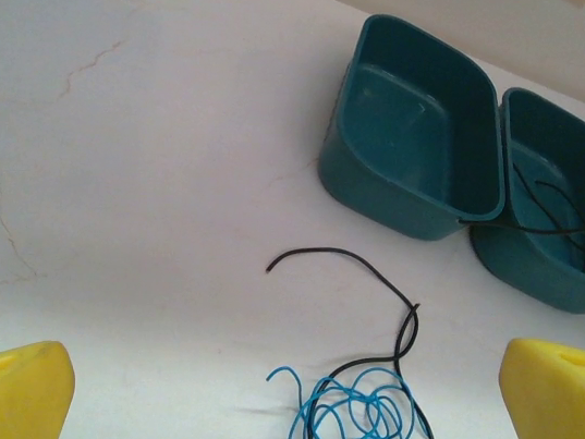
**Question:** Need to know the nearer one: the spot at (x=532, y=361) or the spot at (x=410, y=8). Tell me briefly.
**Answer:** The spot at (x=532, y=361).

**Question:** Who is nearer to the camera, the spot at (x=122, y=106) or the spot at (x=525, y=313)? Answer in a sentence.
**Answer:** The spot at (x=122, y=106) is the nearer one.

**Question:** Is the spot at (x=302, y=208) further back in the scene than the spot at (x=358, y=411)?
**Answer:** Yes.

